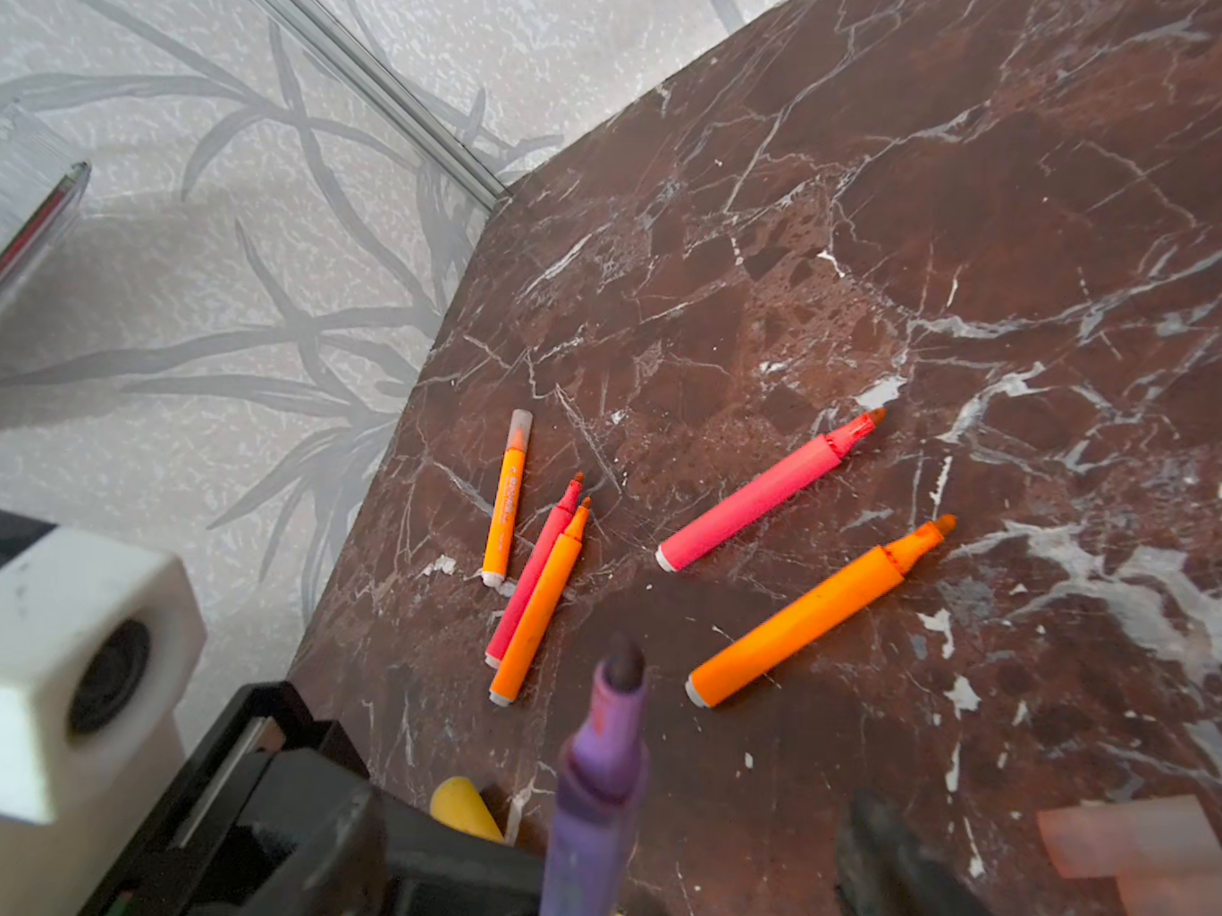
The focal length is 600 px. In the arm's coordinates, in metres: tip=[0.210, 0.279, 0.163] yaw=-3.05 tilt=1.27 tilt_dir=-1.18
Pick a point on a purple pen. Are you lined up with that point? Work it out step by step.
Purple pen: at (595, 821)
Where the gripper would land, going straight down: (601, 816)
Offset right in the picture ≈ -0.004 m
Offset up in the picture ≈ 0.000 m
Picture right, in the arm's axes = (cos(yaw), sin(yaw)) = (cos(-3.05), sin(-3.05)) = (-0.996, -0.091)
Picture up, in the arm's axes = (-sin(yaw), cos(yaw)) = (0.091, -0.996)
Move = offset right × picture right + offset up × picture up = -0.004 × (-0.996, -0.091) + 0.000 × (0.091, -0.996) = (0.004, 0.000) m
Target = tip + move = (0.210, 0.279) + (0.004, 0.000) = (0.214, 0.279) m
Distance to move = √(0.004² + 0.000²) = 0.004 m
Lined up (within 0.02 m)? 0.004 < 0.02, so yes
